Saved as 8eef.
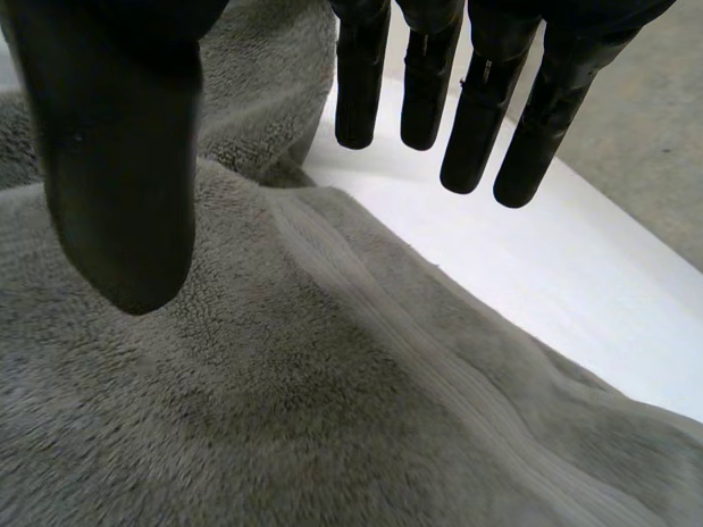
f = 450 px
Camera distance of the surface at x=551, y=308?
Roughly 35.5 centimeters from the viewpoint.
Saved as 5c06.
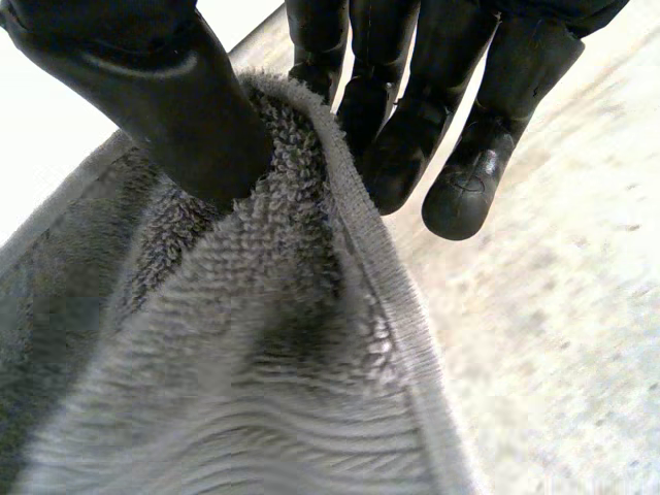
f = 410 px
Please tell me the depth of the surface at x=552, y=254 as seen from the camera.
Somewhere near 56.2 centimeters.
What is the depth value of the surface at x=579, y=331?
Its depth is about 52.7 centimeters.
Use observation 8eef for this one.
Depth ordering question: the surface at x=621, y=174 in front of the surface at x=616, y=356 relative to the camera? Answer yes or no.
No.
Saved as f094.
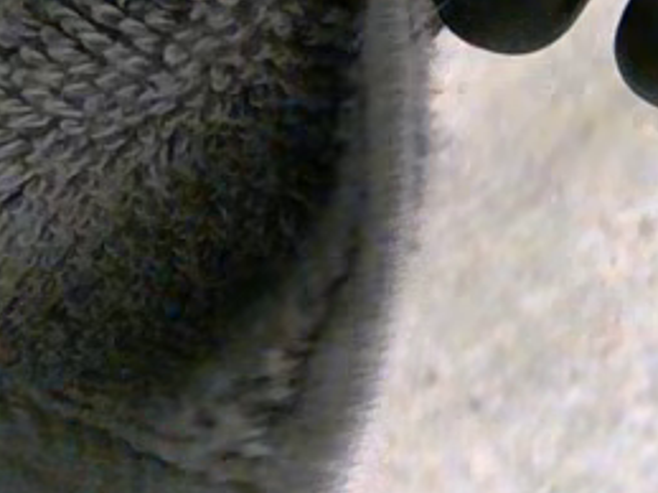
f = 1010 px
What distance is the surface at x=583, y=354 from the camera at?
That's 74.7 centimeters.
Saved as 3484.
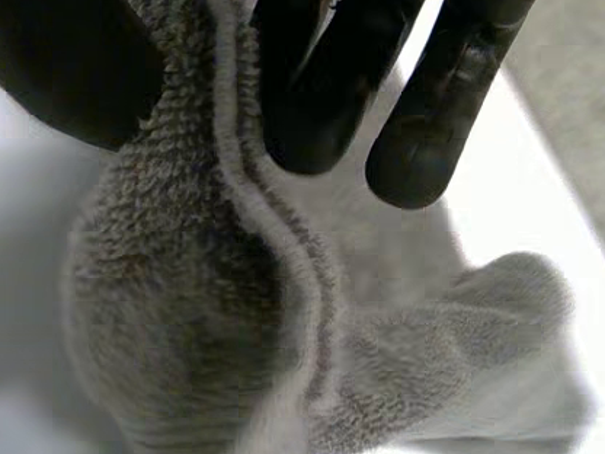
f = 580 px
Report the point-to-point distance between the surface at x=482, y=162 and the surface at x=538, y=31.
About 22.7 centimeters apart.
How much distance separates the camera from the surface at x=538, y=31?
Close to 63.3 centimeters.
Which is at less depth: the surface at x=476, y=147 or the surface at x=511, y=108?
The surface at x=476, y=147 is nearer.
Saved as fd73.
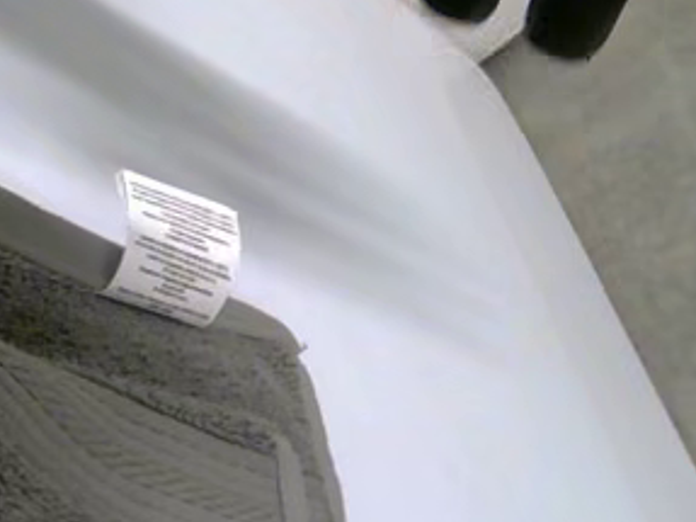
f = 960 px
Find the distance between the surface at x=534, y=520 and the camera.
Roughly 47.0 centimeters.
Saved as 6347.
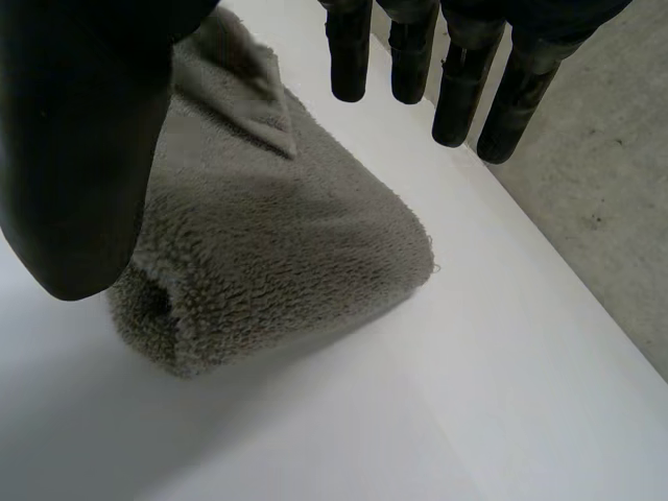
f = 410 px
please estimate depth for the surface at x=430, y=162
About 53.0 centimeters.
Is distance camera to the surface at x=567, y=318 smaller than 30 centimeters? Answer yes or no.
No.
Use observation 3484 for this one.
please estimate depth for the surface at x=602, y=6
Somewhere near 59.5 centimeters.
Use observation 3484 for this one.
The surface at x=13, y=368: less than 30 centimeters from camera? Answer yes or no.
Yes.
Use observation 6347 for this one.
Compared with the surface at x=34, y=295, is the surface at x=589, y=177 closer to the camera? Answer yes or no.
No.
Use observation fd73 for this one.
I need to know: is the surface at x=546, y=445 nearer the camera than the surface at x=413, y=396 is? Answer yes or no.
No.
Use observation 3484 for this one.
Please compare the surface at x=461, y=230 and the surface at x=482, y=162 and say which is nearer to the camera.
The surface at x=461, y=230 is nearer the lens.
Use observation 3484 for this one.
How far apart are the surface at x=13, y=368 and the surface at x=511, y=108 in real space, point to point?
That's roughly 57.0 centimeters.
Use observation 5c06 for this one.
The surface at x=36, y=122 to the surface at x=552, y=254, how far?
Around 81.0 centimeters.
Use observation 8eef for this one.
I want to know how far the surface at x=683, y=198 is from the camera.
62.1 centimeters from the camera.
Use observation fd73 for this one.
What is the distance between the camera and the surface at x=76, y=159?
The depth is 32.6 centimeters.
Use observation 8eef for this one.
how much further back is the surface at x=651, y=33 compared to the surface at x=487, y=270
Estimated 29.8 centimeters.
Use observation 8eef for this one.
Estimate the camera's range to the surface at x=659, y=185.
Around 64.8 centimeters.
